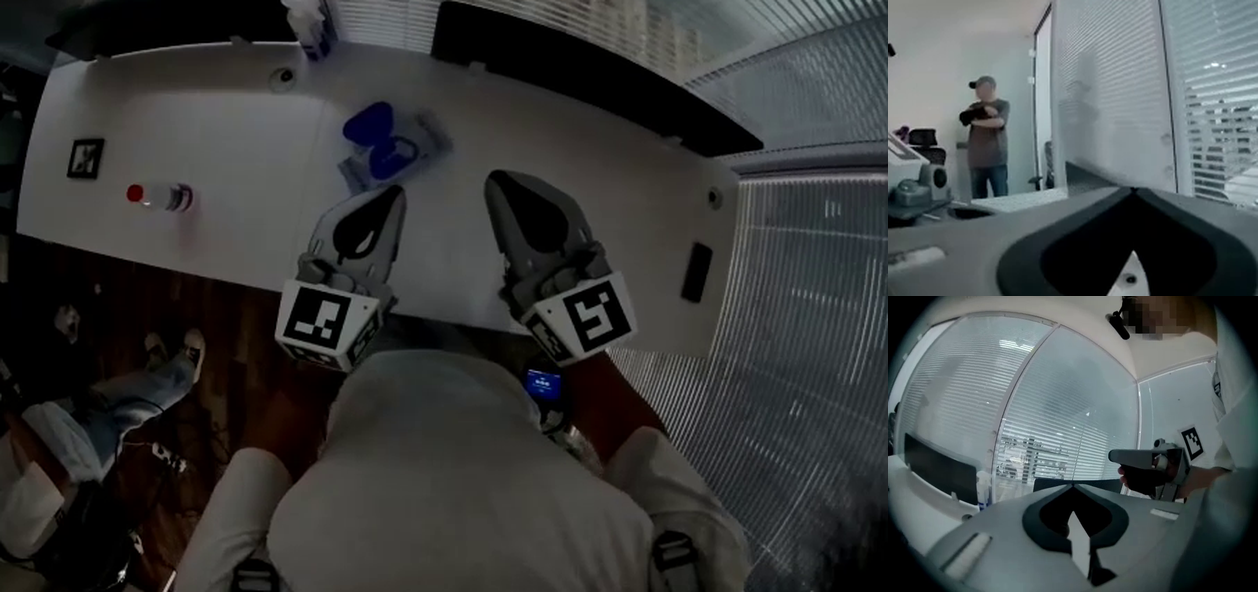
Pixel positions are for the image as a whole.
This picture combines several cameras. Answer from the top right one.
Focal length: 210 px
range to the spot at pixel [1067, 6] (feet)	4.0
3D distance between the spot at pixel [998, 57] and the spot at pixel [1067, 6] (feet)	4.5
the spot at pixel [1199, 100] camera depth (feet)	1.4
